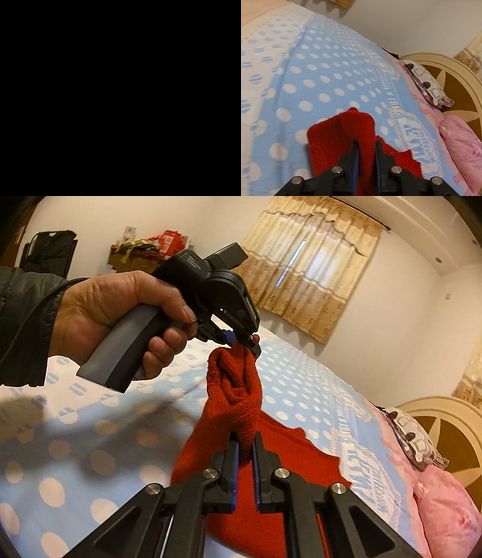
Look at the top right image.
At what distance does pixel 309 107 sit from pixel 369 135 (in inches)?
7.71

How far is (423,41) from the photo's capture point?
1.58m

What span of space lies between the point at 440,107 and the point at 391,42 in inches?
57.94

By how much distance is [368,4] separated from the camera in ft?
5.13

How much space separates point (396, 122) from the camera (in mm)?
443

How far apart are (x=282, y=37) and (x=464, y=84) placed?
4.737 ft

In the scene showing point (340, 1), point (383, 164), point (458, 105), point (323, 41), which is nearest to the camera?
point (383, 164)

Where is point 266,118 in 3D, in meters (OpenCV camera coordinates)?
(-0.164, 0.030, 0.183)

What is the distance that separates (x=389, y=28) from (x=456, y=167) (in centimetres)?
204.6

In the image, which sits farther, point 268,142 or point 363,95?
point 363,95

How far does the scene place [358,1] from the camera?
4.946 feet

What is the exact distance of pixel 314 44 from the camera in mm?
462

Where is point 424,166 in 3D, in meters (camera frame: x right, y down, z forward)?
(0.216, 0.231, 0.373)

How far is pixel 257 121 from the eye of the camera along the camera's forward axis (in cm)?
17.0

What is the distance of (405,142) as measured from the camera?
0.40 m

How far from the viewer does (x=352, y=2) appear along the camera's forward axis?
147.2cm

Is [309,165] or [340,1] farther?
[340,1]

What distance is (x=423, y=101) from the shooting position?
912mm

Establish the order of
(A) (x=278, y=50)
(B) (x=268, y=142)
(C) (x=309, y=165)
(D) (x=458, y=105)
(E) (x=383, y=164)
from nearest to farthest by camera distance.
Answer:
(E) (x=383, y=164)
(B) (x=268, y=142)
(C) (x=309, y=165)
(A) (x=278, y=50)
(D) (x=458, y=105)

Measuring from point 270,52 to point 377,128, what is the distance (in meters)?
0.37

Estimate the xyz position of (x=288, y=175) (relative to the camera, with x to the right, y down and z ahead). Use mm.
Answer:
(-111, 111, 151)

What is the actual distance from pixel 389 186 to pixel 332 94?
0.30 metres
